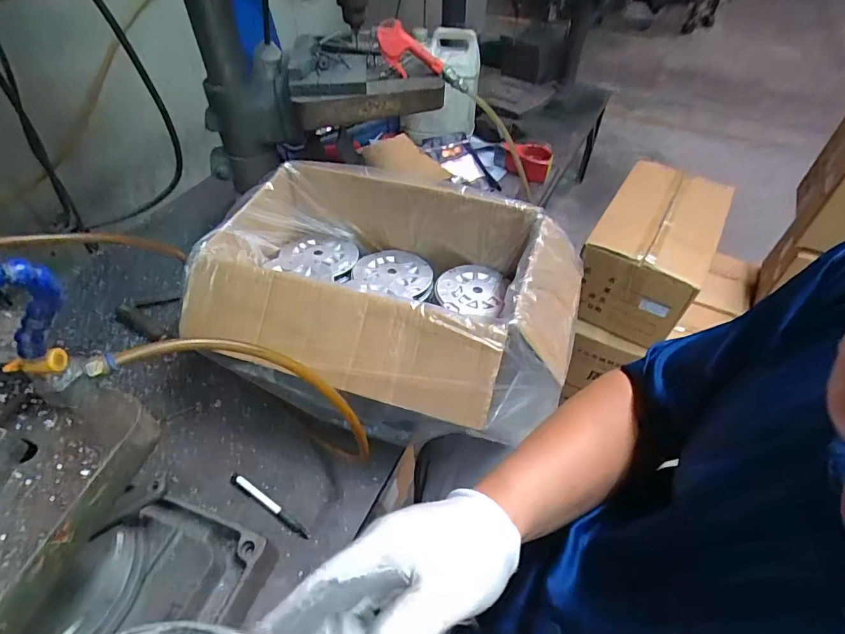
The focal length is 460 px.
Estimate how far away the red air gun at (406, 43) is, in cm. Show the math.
Opposite edges: (382, 21), (440, 76)
True span ≈ 13.8 cm
Apparent span = √((440 - 382)² + (76 - 21)²) = 80 px
Distance = focal length · true span / apparent span = 460 · 13.8 / 80 = 79.3 cm
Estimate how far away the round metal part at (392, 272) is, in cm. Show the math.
Opposite edges: (354, 265), (433, 281)
True span ≈ 13.9 cm
Apparent span = √((433 - 354)² + (281 - 265)²) = 81 px
Distance = focal length · true span / apparent span = 460 · 13.9 / 81 = 78.9 cm
